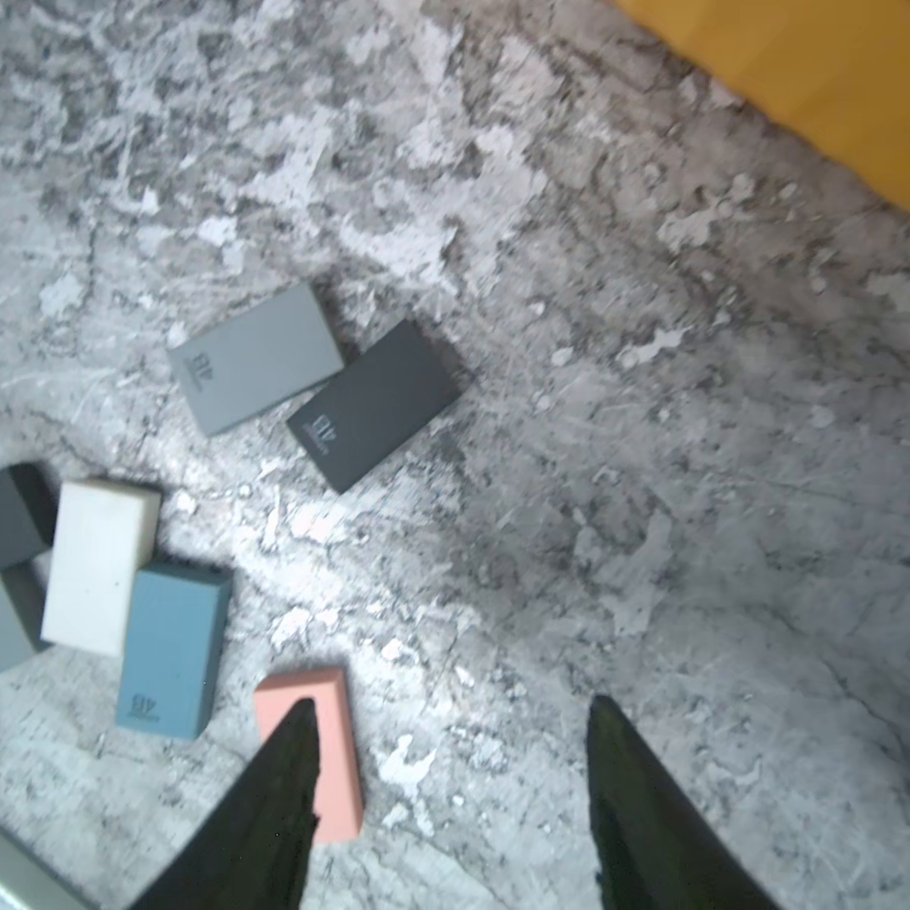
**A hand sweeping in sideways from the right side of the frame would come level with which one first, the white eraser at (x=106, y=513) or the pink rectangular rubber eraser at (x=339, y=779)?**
the pink rectangular rubber eraser

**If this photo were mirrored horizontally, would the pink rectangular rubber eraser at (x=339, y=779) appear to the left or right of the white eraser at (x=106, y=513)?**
left

